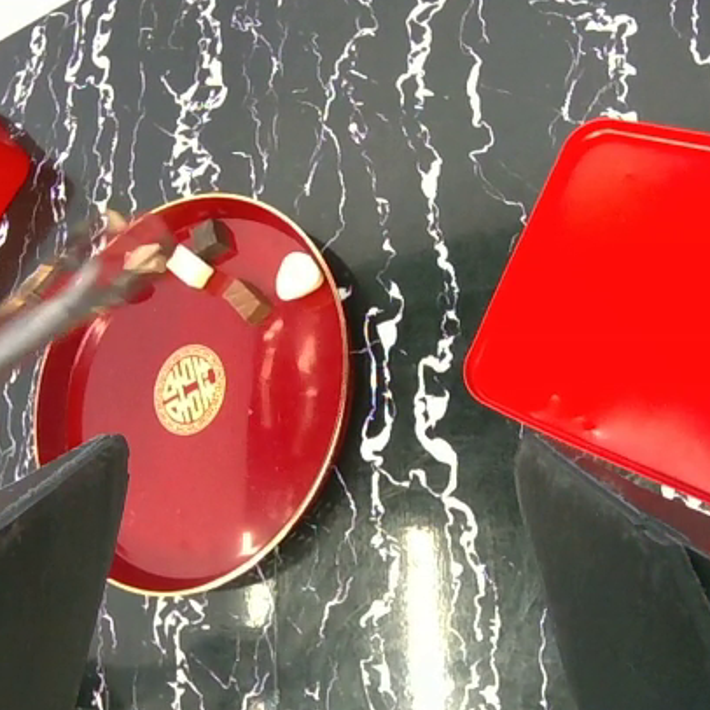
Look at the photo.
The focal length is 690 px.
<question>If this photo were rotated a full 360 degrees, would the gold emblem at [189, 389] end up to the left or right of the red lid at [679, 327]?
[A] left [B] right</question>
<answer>[A] left</answer>
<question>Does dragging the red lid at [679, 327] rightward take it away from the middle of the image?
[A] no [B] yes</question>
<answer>[B] yes</answer>
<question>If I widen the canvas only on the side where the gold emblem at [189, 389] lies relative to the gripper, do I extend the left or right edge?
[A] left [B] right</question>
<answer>[A] left</answer>
